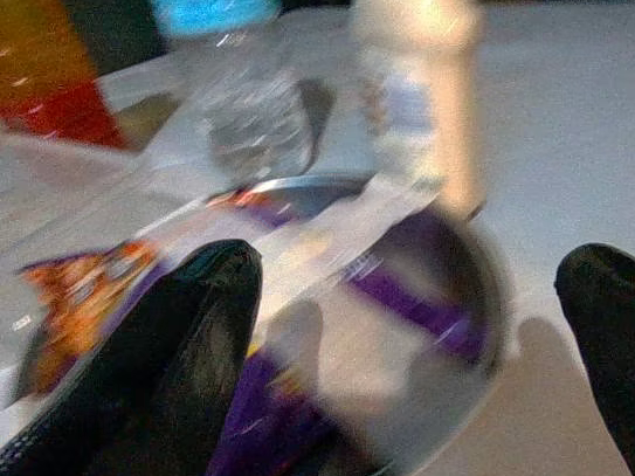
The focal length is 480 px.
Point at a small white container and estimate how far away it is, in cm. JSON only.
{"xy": [416, 22], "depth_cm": 17.1}
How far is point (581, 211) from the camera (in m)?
0.234
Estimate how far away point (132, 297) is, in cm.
16.1
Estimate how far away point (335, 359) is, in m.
0.143
